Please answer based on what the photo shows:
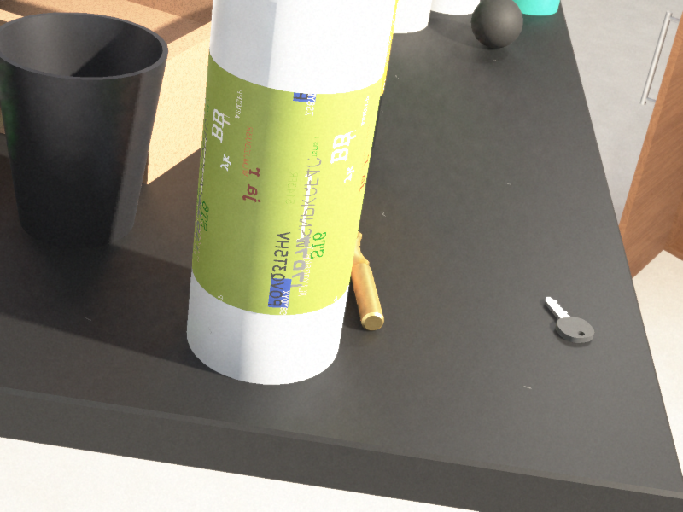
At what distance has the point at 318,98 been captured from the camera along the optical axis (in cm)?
47.7

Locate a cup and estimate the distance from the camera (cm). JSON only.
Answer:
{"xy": [78, 122], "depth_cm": 58.1}

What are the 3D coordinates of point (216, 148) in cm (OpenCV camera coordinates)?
(-5.4, -4.6, 50.4)

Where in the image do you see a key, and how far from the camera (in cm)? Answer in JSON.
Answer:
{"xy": [569, 324], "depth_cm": 62.5}

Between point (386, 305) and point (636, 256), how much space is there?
176.3 cm

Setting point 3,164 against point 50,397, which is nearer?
point 50,397

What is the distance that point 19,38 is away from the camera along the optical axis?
2.037ft

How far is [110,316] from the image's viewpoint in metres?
0.582

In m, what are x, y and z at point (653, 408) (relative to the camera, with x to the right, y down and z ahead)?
(0.154, 0.075, 0.577)

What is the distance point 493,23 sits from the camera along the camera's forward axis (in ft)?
3.116

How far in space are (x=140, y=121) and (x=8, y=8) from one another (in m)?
0.358

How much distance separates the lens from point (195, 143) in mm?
743

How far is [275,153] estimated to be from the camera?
0.489 meters

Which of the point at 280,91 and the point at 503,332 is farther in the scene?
the point at 503,332

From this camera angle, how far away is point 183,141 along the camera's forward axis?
2.384ft

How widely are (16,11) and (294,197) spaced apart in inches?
19.19

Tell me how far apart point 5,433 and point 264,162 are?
0.581 ft

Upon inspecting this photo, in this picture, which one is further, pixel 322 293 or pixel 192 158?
pixel 192 158

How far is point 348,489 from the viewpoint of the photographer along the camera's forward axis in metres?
0.538
